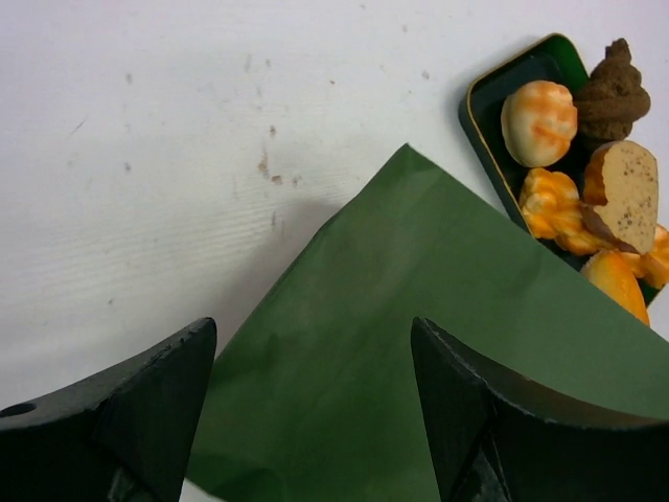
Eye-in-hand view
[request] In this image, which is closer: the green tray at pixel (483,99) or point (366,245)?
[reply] point (366,245)
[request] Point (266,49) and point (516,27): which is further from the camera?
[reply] point (516,27)
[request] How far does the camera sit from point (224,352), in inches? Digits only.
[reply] 8
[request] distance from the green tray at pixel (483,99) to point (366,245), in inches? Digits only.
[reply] 11
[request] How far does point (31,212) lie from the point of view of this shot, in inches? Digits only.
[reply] 10
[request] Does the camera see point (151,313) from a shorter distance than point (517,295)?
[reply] no
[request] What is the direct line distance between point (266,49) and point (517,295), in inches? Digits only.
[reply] 10
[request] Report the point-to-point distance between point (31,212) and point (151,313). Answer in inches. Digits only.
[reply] 4
